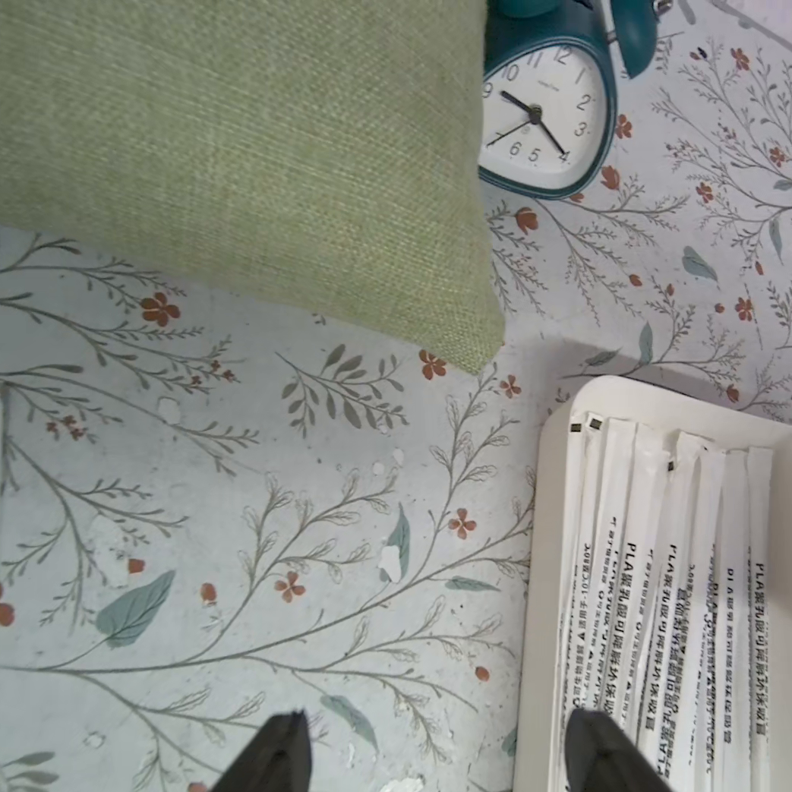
Sideways and up-down adjustment to point the claw at the green pillow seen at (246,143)? To line the gripper up with the green pillow, it should move 58 mm left and 95 mm up.
How far forward is the green pillow, measured from the fingertips along where the gripper points? Looking down the gripper's axis, the fingertips are behind the green pillow by 103 mm.
